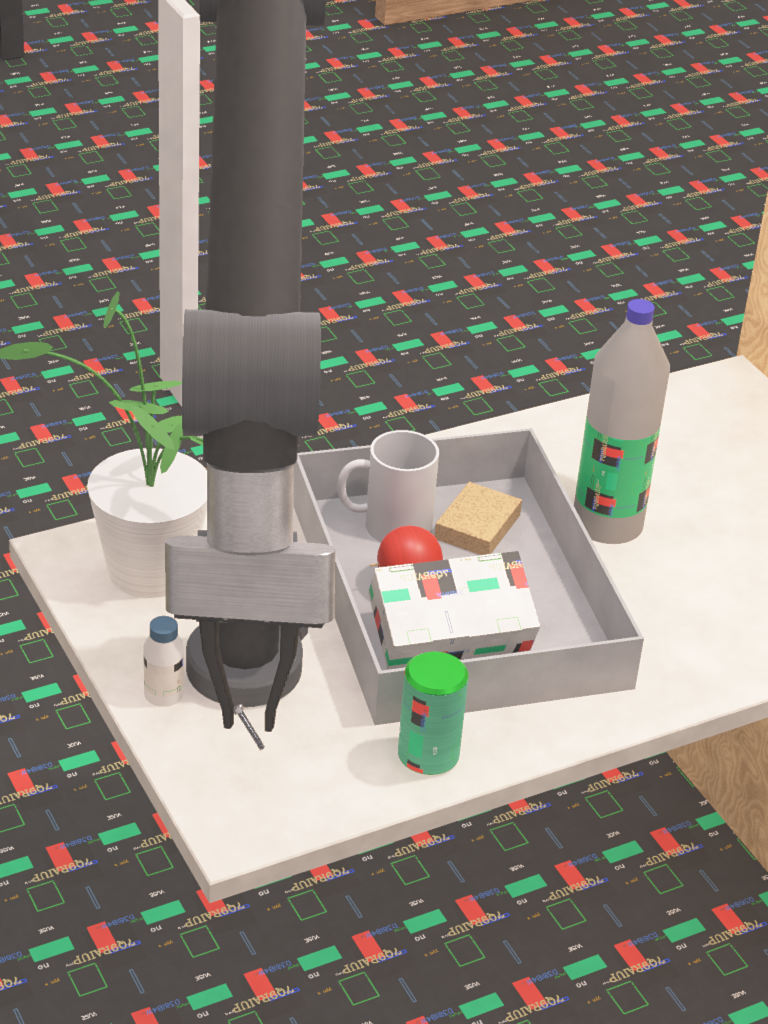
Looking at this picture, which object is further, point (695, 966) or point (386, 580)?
point (695, 966)

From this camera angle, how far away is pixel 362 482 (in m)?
2.652

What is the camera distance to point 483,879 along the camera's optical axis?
3193 mm

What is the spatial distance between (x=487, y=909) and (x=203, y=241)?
190.6cm

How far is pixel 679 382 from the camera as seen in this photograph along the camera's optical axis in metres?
2.908

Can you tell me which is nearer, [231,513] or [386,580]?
[231,513]

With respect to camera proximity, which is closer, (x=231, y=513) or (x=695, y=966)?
(x=231, y=513)

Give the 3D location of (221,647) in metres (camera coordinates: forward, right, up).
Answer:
(2.347, -0.175, -0.146)

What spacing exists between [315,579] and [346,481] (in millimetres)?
918

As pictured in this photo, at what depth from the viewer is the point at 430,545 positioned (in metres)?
2.478

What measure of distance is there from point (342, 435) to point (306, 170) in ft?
3.305

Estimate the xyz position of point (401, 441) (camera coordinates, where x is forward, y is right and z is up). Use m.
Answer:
(2.591, 0.021, 0.084)

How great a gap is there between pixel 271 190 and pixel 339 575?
30.42 inches

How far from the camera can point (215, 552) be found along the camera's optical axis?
5.703 ft

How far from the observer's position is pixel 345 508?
264.2 cm

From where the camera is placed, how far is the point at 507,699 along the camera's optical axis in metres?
2.375

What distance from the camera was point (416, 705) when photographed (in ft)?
7.331
